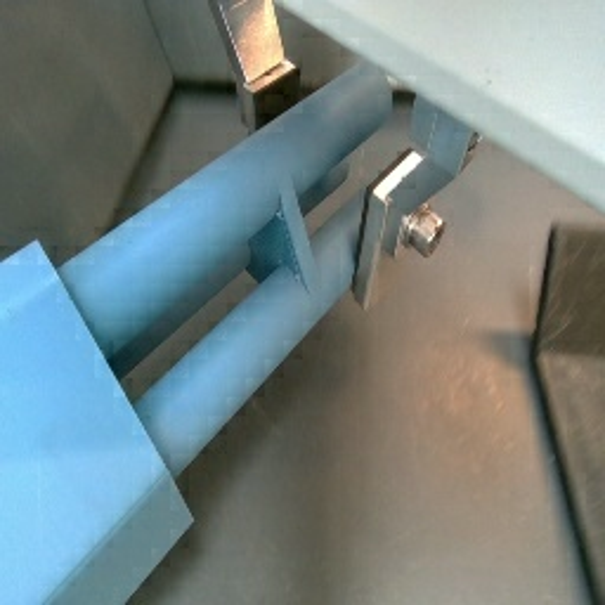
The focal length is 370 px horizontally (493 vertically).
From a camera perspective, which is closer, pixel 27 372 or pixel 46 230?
pixel 27 372

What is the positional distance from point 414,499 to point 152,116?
0.22 metres

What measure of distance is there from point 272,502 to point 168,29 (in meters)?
0.24

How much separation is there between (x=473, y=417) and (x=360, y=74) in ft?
0.36

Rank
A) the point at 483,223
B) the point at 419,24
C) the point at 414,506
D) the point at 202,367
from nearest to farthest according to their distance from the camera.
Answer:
the point at 419,24, the point at 202,367, the point at 414,506, the point at 483,223

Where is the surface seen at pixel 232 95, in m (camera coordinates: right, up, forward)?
(-0.044, 0.111, 0.260)

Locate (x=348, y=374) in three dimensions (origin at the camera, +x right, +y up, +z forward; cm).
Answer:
(2.3, -2.2, 15.8)

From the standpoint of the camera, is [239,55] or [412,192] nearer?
[412,192]

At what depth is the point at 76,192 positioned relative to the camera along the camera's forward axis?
18.2cm

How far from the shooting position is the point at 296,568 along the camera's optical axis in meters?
0.12

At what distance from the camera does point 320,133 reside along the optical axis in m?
0.13

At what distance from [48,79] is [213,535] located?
0.600ft

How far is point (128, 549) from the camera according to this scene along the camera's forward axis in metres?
0.08

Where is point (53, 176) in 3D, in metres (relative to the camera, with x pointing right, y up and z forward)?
(-0.115, 0.046, 0.174)

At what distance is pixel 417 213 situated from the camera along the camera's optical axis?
0.389ft

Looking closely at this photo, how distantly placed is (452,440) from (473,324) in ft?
0.15

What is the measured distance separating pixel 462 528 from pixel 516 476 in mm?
28

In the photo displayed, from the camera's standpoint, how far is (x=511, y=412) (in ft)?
0.49

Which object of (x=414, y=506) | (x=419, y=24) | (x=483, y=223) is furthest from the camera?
(x=483, y=223)

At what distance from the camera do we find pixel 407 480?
137mm

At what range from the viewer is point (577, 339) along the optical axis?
0.15m

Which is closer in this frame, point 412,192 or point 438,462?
point 412,192

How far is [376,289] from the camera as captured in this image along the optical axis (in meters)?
0.14
